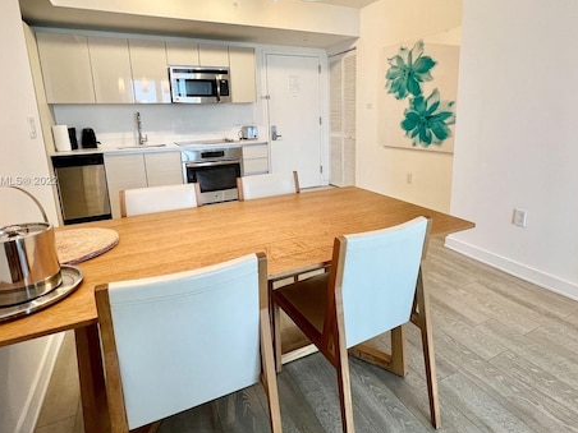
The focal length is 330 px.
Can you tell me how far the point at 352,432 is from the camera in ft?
3.85

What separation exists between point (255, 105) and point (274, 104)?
0.97ft

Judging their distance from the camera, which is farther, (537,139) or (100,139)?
(100,139)

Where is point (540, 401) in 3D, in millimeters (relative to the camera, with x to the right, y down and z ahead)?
(1071, 776, 1436)

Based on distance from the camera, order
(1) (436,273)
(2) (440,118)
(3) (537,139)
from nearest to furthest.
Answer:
(3) (537,139)
(1) (436,273)
(2) (440,118)

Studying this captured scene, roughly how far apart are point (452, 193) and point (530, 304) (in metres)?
1.01

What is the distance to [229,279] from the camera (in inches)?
33.5

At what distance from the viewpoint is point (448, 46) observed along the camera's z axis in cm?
285

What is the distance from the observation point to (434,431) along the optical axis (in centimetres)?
135

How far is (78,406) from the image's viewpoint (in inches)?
61.8

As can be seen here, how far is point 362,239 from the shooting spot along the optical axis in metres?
1.00

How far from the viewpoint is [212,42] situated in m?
3.77

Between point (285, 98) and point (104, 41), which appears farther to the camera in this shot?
point (285, 98)

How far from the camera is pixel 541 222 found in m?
2.16

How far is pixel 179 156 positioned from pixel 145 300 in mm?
3230

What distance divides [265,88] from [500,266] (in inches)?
141

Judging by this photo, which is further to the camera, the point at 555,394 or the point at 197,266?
the point at 555,394

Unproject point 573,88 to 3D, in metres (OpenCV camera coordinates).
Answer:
(1.72, -0.78, 1.82)

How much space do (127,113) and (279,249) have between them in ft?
11.7

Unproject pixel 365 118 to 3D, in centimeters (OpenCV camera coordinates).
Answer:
(102, -133, 419)

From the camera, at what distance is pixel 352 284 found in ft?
3.52

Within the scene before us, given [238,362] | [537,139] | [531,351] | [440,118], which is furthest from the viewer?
[440,118]

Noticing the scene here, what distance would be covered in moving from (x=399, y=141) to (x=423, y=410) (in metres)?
2.87
